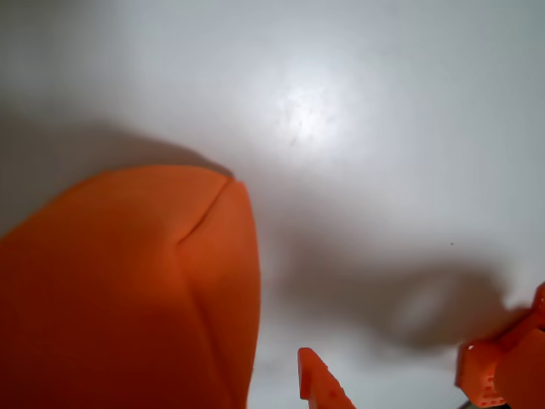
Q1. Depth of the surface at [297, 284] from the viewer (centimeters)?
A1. roughly 13.5 centimeters

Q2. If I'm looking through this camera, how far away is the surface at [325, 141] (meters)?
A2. roughly 0.105 meters

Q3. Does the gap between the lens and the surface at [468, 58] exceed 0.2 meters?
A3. no

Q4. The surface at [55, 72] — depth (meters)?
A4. roughly 0.084 meters

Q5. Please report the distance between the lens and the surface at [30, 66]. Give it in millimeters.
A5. roughly 81 millimeters

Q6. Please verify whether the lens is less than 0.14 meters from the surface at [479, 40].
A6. yes

